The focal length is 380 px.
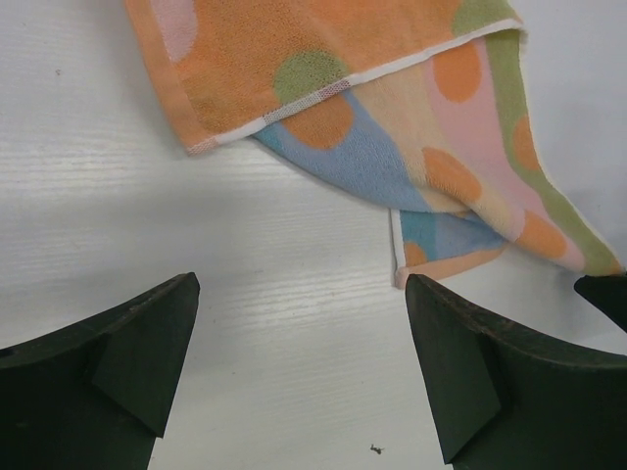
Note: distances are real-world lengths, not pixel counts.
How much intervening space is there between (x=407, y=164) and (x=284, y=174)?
0.07 m

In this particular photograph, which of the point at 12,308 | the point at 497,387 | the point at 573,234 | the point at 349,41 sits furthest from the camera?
the point at 573,234

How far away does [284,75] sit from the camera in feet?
0.70

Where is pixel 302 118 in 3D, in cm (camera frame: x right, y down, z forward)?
(-0.8, -7.0, 22.1)

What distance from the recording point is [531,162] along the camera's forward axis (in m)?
0.30

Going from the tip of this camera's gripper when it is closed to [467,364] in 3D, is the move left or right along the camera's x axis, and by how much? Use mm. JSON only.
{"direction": "right", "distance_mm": 43}

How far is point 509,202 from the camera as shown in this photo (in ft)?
0.83

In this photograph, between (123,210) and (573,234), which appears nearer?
(123,210)

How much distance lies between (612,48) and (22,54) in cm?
43.3

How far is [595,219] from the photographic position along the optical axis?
349 mm

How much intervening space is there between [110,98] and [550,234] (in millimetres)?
283

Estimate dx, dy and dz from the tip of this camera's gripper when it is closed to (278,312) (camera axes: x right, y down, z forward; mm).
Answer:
(-17, 28, 84)

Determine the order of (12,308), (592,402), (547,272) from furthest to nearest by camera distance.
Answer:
(547,272) → (12,308) → (592,402)

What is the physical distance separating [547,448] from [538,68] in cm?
32.2

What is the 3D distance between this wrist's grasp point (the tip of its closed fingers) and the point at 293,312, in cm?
9.3

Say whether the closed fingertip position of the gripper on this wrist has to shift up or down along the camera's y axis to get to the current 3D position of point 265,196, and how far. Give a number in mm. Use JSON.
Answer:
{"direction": "up", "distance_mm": 42}

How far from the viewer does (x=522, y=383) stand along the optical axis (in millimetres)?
69

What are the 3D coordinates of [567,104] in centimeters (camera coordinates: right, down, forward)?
(21.1, -11.5, 31.8)

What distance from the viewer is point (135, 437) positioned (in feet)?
0.33

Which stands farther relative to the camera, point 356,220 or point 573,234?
point 573,234

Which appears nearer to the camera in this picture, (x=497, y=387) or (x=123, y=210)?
(x=497, y=387)

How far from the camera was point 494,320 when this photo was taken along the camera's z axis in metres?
0.10

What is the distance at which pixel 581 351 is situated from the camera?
76mm

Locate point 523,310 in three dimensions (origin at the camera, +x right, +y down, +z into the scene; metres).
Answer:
(0.176, 0.060, 0.323)

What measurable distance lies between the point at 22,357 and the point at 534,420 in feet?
0.31

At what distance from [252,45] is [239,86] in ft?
0.08

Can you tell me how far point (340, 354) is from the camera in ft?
0.83
